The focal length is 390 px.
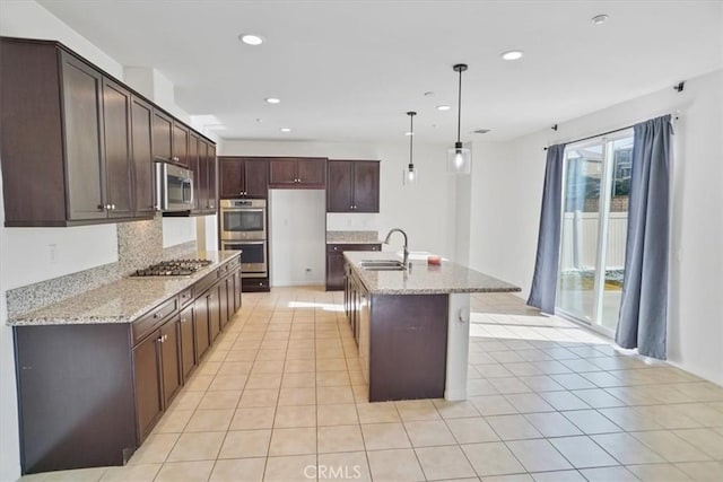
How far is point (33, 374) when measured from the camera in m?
2.12

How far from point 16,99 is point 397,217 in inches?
232

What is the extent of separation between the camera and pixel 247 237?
647 cm

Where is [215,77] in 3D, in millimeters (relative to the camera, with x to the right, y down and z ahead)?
(-1347, -1509, 3588)

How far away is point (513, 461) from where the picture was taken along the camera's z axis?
7.53 feet

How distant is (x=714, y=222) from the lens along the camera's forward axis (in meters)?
3.33

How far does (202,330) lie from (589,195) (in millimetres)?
4742

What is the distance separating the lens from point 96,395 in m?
2.19

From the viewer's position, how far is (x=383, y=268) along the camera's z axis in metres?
3.94

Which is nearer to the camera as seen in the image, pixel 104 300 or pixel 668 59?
pixel 104 300

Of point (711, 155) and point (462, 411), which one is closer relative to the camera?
point (462, 411)

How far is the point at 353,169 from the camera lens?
677 centimetres

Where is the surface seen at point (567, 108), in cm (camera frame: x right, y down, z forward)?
(241, -155, 455)

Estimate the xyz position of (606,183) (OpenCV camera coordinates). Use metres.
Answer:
(2.87, -0.68, 4.58)

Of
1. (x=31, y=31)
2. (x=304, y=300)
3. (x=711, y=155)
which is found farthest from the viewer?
(x=304, y=300)

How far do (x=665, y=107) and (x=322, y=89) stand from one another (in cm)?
334

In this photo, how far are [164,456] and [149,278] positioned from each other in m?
1.47

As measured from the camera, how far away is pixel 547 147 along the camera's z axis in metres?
5.54

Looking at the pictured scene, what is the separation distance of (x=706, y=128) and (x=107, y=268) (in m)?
5.12

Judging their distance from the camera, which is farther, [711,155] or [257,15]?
[711,155]

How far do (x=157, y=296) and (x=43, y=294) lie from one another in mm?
597

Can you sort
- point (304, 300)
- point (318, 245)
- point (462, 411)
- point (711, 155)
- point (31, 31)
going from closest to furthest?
point (31, 31), point (462, 411), point (711, 155), point (304, 300), point (318, 245)

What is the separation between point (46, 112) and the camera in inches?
79.0
